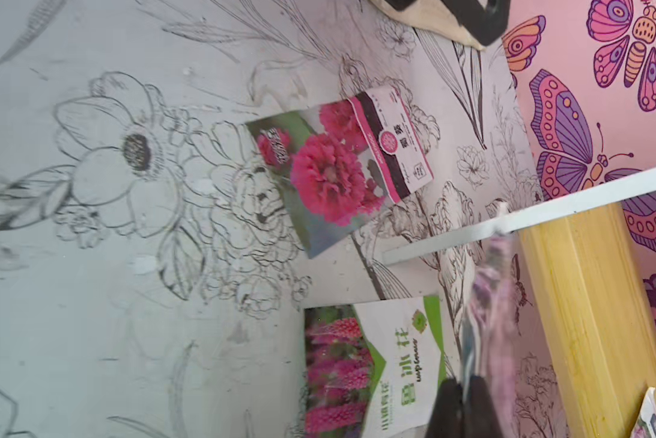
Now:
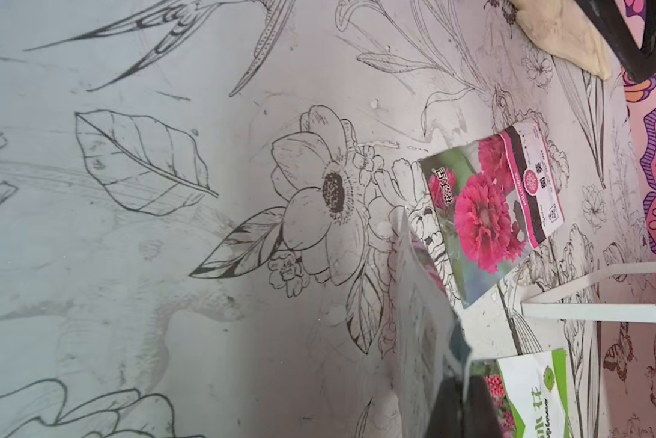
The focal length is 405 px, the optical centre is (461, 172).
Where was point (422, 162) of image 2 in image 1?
[249, 124]
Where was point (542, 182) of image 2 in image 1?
[403, 142]
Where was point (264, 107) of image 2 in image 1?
[43, 73]
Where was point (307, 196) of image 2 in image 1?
[103, 155]
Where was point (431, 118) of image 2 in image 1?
[260, 84]
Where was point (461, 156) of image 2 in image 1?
[297, 118]
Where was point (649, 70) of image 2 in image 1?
[400, 1]
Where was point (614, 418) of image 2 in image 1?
[506, 357]
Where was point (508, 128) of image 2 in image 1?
[359, 93]
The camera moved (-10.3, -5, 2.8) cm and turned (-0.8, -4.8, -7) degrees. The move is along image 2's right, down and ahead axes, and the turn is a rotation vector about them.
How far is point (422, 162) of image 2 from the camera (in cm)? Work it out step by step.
Same point in image 1: (249, 124)
Lens distortion: small
Without the rotation = (249, 124) rotated by (0.8, 4.8, 7) degrees = (297, 98)
Parallax in x = 297 - 422 = -125 px
Pixels from centre = 297 - 461 = -164 px
Depth = (focal length · move right - pixels from centre · move ahead) / parallax = (405 · (-10.3) - (-164) · 2.8) / (-125) = (-4171.5 - (-459.2)) / (-125) = -3712.3 / (-125) = 29.7 cm
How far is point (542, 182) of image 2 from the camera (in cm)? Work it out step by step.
Same point in image 1: (403, 142)
Lens distortion: small
Without the rotation = (403, 142) rotated by (0.8, 4.8, 7) degrees = (442, 132)
Parallax in x = 442 - 542 = -100 px
Pixels from centre = 442 - 461 = -19 px
Depth = (focal length · move right - pixels from centre · move ahead) / parallax = (405 · (-10.3) - (-19) · 2.8) / (-100) = (-4171.5 - (-53.2)) / (-100) = -4118.3 / (-100) = 41.2 cm
